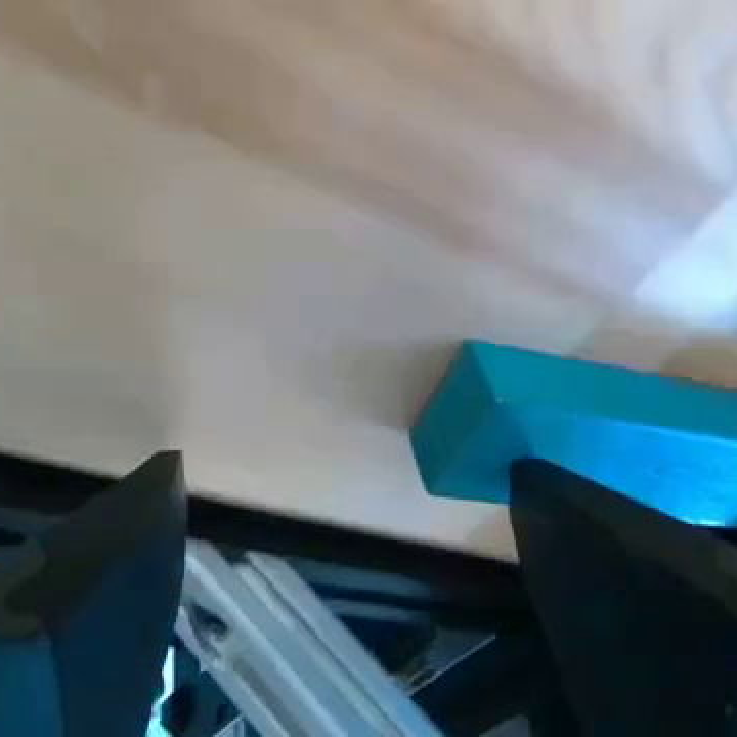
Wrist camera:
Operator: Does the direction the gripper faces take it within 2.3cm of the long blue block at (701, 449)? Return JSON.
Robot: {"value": false}
